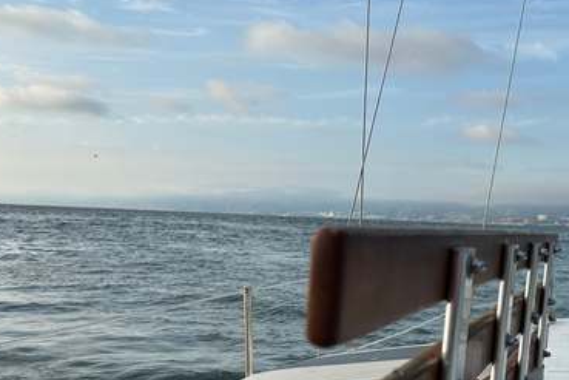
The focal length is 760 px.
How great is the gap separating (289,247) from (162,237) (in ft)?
22.7

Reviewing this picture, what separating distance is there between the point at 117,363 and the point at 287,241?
105 feet

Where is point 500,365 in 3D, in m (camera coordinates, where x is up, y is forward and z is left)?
(-0.40, 1.69, -0.49)

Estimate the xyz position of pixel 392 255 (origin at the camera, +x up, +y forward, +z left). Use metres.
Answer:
(-0.08, 0.86, -0.12)

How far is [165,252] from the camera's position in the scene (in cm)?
2595

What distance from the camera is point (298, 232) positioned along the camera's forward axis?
53.4 metres

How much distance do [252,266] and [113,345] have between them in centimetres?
1455

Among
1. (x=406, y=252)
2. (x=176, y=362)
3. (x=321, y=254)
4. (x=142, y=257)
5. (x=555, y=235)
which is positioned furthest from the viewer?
(x=142, y=257)

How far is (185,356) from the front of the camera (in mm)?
7580

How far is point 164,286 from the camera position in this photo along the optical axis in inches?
624

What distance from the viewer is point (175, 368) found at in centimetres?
702

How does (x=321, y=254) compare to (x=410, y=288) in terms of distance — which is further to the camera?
(x=410, y=288)

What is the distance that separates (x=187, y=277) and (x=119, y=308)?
18.8 feet

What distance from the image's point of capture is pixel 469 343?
1378 millimetres

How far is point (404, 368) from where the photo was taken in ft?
3.30

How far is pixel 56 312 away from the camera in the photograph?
11261 millimetres

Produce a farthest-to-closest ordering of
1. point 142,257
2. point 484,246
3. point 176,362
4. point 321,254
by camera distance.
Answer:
point 142,257
point 176,362
point 484,246
point 321,254

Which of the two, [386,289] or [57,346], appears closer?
[386,289]

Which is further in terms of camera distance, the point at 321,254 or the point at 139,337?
the point at 139,337

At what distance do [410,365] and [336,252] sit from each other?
1.23 feet

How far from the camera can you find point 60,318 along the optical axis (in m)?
10.7

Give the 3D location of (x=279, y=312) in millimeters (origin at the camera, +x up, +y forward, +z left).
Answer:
(-1852, 11336, 62)

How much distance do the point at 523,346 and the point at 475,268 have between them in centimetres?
114
